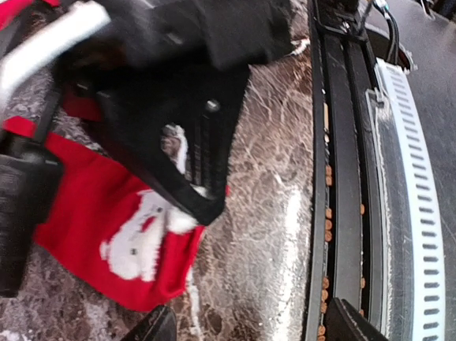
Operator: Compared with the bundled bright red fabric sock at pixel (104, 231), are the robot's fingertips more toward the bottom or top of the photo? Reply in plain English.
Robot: The robot's fingertips are nearer the bottom of the photo than the bundled bright red fabric sock at pixel (104, 231).
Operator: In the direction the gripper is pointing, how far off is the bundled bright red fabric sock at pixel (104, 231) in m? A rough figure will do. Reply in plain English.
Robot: About 0.06 m, forward only.
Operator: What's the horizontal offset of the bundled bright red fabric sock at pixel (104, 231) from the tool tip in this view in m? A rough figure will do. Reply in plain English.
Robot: Probably 0.09 m left.
